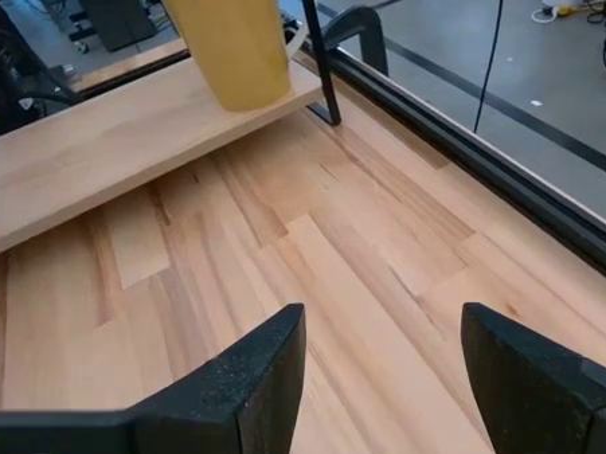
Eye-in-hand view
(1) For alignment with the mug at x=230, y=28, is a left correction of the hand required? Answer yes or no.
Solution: Yes
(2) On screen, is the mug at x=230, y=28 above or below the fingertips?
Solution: Above
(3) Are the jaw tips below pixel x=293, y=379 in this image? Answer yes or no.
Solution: No
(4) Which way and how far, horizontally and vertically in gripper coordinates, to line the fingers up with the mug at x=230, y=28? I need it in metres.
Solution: left by 0.107 / up by 0.096
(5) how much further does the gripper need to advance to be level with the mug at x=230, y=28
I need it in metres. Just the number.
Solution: 0.301
